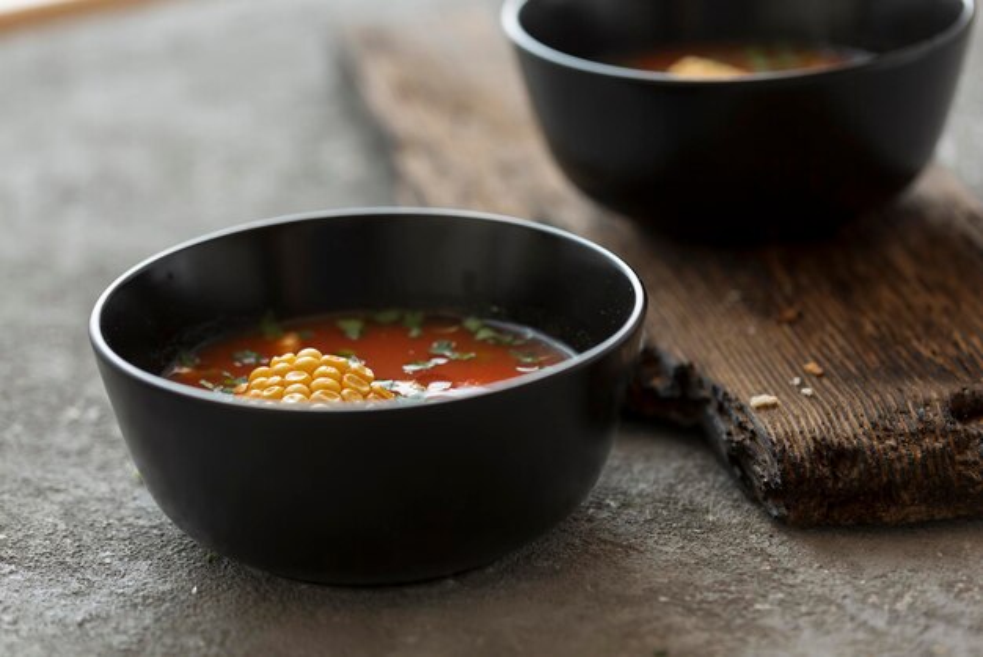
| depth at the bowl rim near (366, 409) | 64 cm |
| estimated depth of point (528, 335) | 76 cm |
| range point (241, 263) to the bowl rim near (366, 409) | 14 cm |
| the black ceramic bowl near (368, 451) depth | 65 cm |
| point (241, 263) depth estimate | 76 cm |
